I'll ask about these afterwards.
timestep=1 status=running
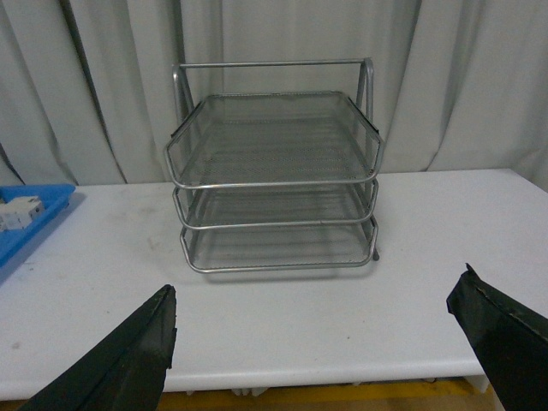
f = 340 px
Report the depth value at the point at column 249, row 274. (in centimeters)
The point at column 249, row 274 has a depth from the camera of 49.7 cm.
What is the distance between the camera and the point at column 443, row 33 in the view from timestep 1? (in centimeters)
The distance between the camera and the point at column 443, row 33 in the view from timestep 1 comes out to 58.8 cm.
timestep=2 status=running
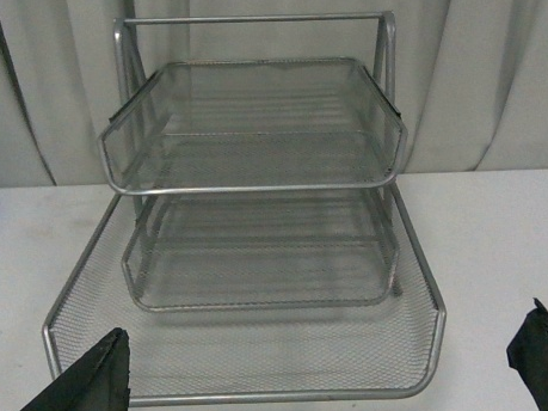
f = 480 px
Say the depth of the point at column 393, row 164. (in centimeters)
The depth of the point at column 393, row 164 is 38.7 cm.
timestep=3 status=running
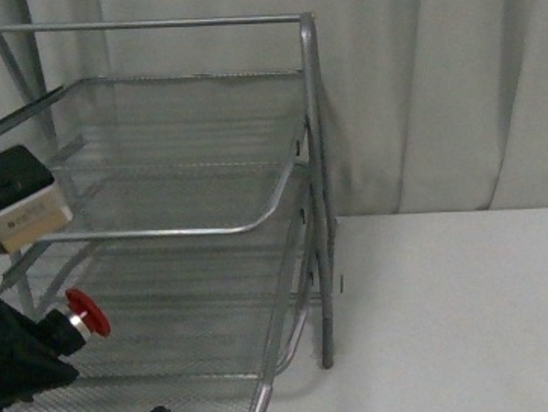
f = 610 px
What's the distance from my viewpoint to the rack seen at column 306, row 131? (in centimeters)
The distance from the camera to the rack seen at column 306, row 131 is 47.0 cm.
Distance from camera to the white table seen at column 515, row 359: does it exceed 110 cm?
no
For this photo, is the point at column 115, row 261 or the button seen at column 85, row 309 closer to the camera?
Of the button seen at column 85, row 309 and the point at column 115, row 261, the one nearer the lens is the button seen at column 85, row 309.
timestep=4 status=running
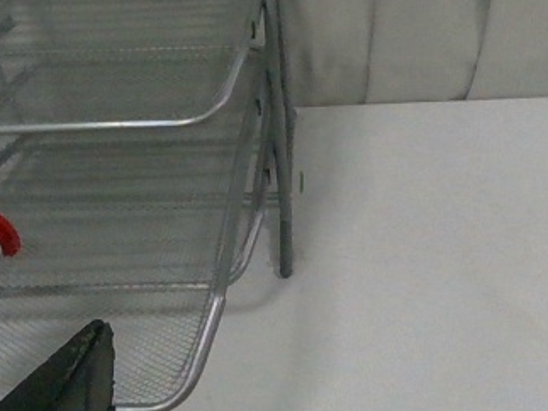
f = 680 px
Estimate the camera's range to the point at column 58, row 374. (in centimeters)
The depth at the point at column 58, row 374 is 8.7 cm.
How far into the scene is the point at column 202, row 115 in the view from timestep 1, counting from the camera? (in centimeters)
The point at column 202, row 115 in the view from timestep 1 lies at roughly 60.3 cm from the camera.
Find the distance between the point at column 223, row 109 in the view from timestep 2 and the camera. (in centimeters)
The distance between the lens and the point at column 223, row 109 in the view from timestep 2 is 69.4 cm.
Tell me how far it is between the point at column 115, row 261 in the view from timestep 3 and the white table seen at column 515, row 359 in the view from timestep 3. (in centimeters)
The distance from the point at column 115, row 261 in the view from timestep 3 to the white table seen at column 515, row 359 in the view from timestep 3 is 43.5 cm.
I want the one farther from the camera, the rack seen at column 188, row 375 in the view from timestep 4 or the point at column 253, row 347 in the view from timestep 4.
Checking the rack seen at column 188, row 375 in the view from timestep 4 against the point at column 253, row 347 in the view from timestep 4, the farther from the camera turns out to be the point at column 253, row 347 in the view from timestep 4.
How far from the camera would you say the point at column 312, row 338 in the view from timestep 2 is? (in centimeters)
The point at column 312, row 338 in the view from timestep 2 lies at roughly 45.7 cm from the camera.
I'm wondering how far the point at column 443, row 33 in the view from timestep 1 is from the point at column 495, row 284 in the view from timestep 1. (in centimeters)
The real-world distance between the point at column 495, row 284 in the view from timestep 1 and the point at column 443, row 33 in the view from timestep 1 is approximately 42.7 cm.
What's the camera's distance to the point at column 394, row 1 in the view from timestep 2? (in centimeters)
The camera sees the point at column 394, row 1 in the view from timestep 2 at a depth of 62.1 cm.
